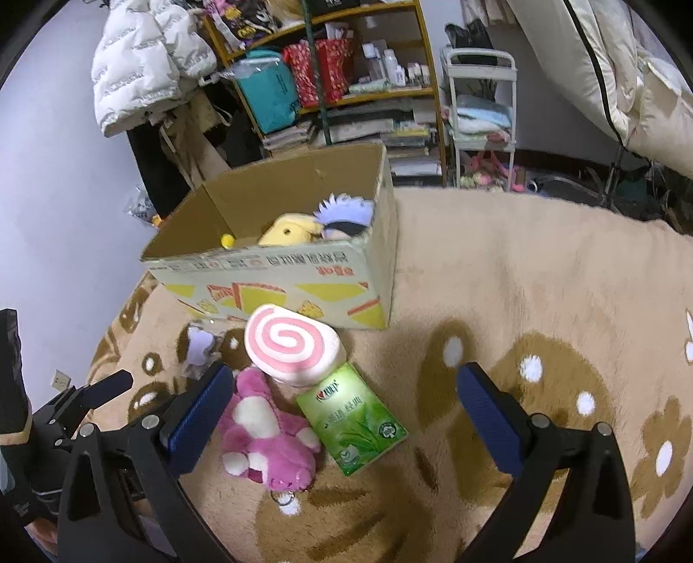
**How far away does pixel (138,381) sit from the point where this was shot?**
About 0.273 meters.

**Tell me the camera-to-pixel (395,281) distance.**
0.270 meters, roughly.

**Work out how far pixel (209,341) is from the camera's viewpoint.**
0.270 meters or so.

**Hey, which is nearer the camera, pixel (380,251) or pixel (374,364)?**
The closer one is pixel (380,251).

